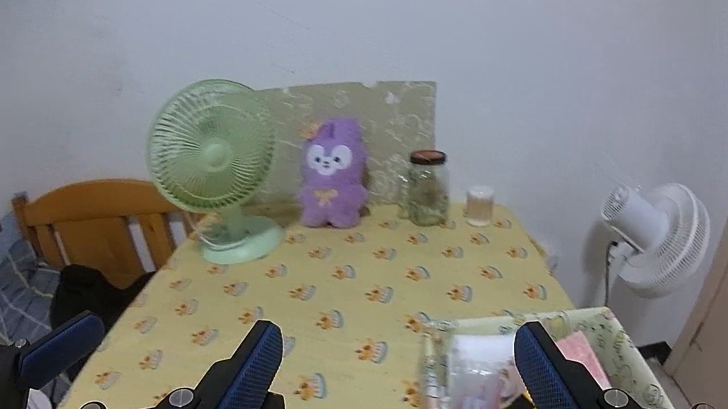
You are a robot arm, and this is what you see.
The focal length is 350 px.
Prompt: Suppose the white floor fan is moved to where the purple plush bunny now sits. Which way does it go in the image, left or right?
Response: Left

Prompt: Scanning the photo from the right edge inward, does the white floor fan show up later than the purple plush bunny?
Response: No

